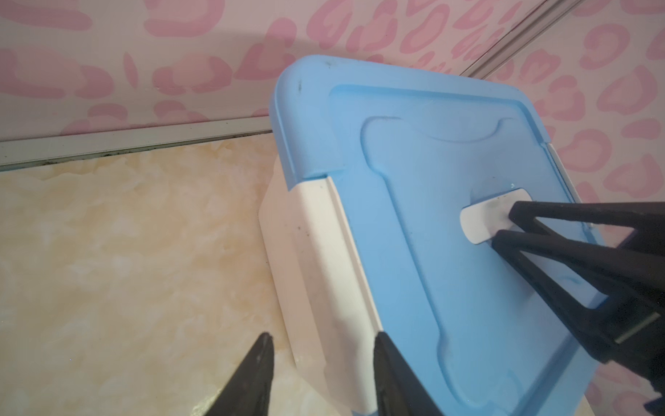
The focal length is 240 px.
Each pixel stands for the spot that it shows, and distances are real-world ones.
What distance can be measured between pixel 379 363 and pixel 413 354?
40mm

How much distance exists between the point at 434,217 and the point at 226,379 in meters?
0.227

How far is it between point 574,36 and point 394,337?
59.0 cm

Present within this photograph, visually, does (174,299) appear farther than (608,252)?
Yes

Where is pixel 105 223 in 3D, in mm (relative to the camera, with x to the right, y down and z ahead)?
(-205, 13, 210)

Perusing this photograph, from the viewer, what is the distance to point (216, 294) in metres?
0.238

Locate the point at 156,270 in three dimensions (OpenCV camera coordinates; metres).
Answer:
(-0.164, 0.054, 0.219)

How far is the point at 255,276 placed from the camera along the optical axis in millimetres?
262

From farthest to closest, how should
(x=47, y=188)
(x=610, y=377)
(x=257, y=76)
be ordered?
1. (x=610, y=377)
2. (x=257, y=76)
3. (x=47, y=188)

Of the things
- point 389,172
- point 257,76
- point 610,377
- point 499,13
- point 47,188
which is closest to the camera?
point 389,172

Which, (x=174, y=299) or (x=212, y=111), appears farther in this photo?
(x=212, y=111)

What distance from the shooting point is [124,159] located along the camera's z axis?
0.232 m

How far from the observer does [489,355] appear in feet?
0.465

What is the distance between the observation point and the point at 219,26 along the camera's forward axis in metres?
0.209

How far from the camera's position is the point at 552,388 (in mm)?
156

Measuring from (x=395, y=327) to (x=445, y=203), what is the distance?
0.281 ft

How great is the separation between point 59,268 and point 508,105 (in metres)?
0.451

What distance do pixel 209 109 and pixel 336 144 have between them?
23.6cm

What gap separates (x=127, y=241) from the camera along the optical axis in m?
0.214

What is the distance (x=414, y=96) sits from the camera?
0.617 feet

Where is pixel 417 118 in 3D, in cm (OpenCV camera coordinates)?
(6.1, -6.1, 18.1)

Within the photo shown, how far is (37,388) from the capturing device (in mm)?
164

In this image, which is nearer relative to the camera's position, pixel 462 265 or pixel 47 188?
pixel 462 265
